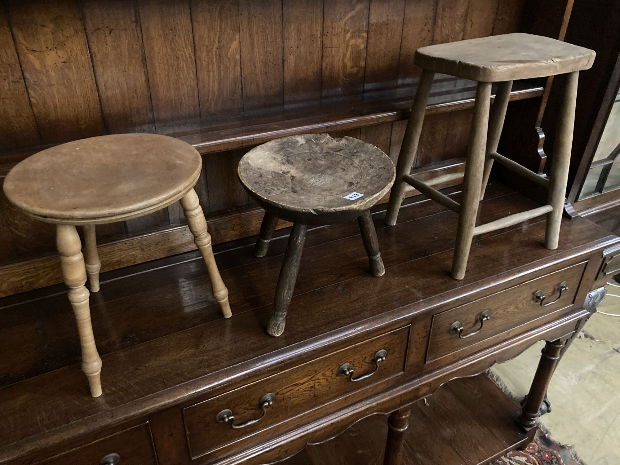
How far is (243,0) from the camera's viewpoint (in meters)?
1.12

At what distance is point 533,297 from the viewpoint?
1320mm

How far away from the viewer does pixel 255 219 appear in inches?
53.1

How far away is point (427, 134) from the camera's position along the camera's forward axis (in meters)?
1.54

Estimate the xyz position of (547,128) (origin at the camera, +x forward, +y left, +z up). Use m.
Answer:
(1.54, -0.74, 0.32)

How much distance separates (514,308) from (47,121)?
1.21m

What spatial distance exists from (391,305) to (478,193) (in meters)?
0.31

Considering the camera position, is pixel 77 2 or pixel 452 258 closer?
pixel 77 2

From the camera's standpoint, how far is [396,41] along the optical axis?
136 cm

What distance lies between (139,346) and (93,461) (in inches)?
8.5

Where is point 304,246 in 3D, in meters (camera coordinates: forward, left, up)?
(1.30, 0.01, -0.04)

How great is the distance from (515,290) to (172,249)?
884 mm

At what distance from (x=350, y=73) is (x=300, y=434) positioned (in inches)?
36.3

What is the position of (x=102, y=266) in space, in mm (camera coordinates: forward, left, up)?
(1192, 501, -83)

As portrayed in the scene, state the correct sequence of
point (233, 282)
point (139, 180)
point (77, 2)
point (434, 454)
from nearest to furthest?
point (139, 180) → point (77, 2) → point (233, 282) → point (434, 454)

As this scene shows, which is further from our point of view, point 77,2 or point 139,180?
point 77,2

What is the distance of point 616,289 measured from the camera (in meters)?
2.38

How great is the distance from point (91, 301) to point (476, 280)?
90cm

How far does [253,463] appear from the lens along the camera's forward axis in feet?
3.49

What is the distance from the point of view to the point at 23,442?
0.81 meters

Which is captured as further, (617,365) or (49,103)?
(617,365)

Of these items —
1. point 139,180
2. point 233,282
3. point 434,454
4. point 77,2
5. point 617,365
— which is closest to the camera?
point 139,180

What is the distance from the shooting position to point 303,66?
4.15 feet
